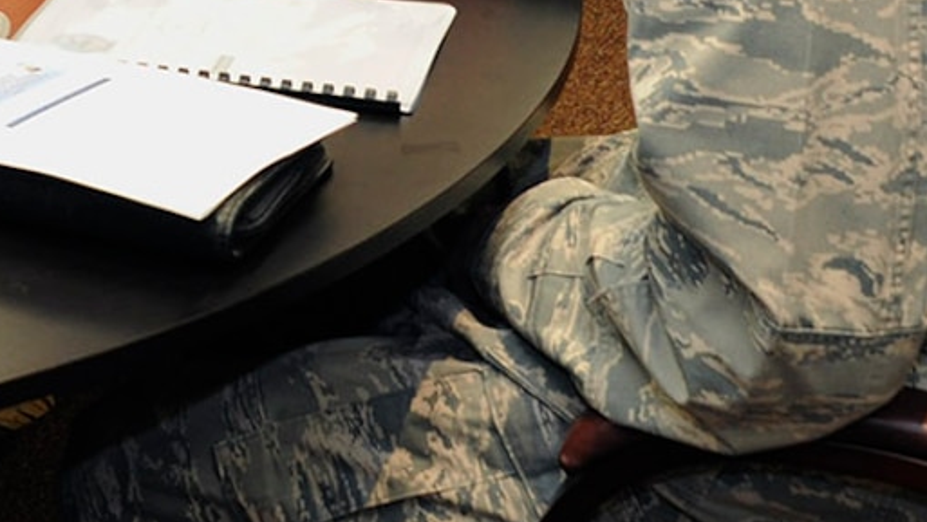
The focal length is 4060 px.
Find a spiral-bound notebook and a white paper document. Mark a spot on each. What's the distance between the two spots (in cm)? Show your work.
Spiral-bound notebook: at (252, 33), depth ≈ 258.4 cm
White paper document: at (82, 120), depth ≈ 236.1 cm
Gap across the image ≈ 12.2 cm
Depth gap = 258.4 - 236.1 = 22.3 cm
Straight-line distance = √(gap across the image² + depth gap²) = √(12.2² + 22.3²) = 25.4 cm
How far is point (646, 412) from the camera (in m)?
2.347
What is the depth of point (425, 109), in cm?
251.2
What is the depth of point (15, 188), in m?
2.307
